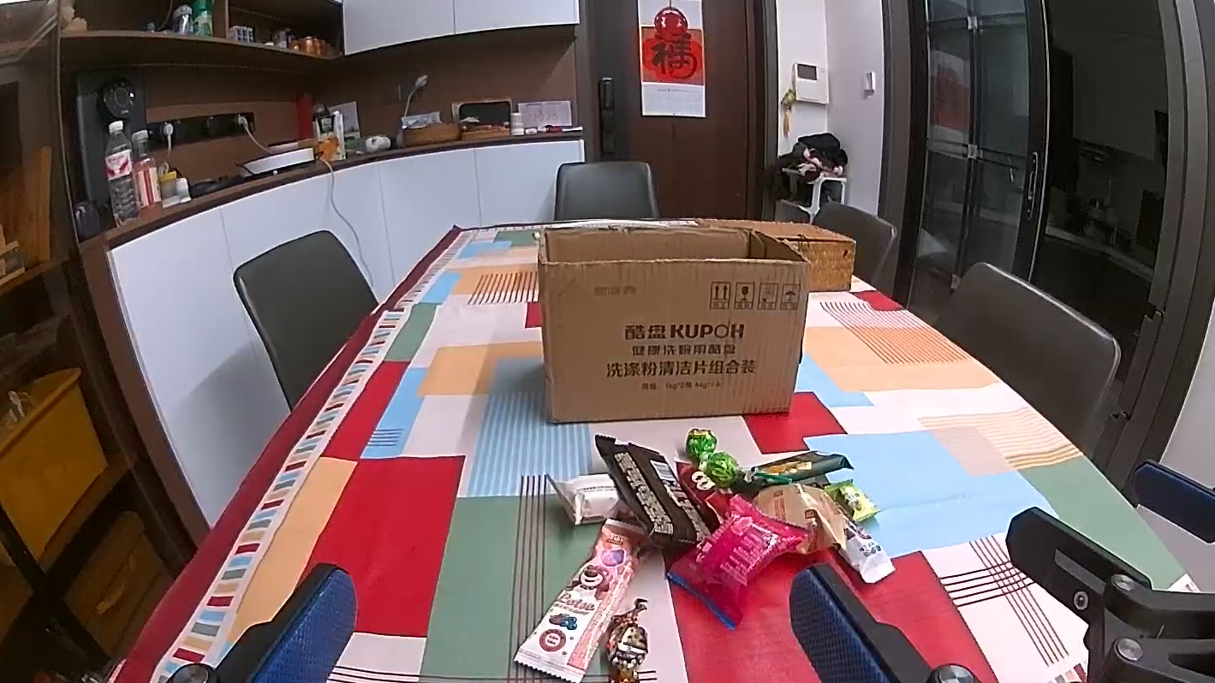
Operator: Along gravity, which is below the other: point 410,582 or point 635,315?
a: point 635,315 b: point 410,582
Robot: b
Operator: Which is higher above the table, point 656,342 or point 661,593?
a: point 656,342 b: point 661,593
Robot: a
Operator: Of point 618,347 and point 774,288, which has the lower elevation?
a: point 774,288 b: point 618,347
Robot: b
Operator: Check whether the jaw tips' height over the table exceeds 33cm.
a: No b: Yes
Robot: a
